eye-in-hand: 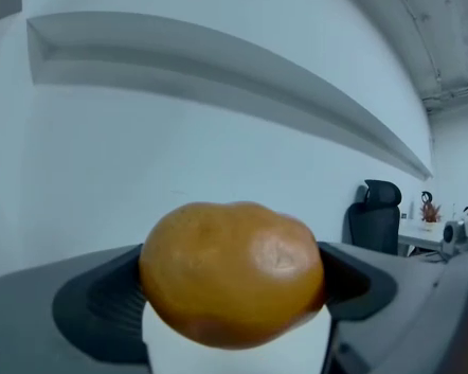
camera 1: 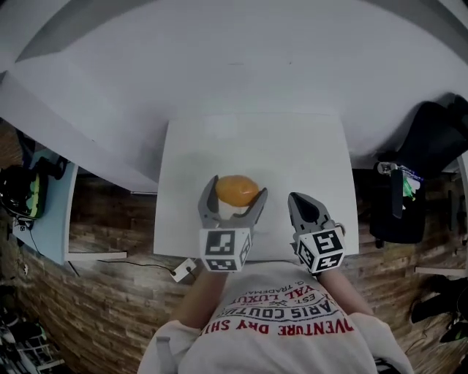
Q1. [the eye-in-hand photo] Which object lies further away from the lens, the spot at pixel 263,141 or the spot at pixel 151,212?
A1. the spot at pixel 263,141

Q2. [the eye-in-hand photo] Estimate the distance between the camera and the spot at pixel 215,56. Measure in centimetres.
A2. roughly 40.8 centimetres

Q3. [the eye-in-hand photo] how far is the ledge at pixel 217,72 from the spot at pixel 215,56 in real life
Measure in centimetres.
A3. roughly 5.8 centimetres

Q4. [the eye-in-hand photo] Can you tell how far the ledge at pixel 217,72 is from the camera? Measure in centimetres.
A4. roughly 46.1 centimetres

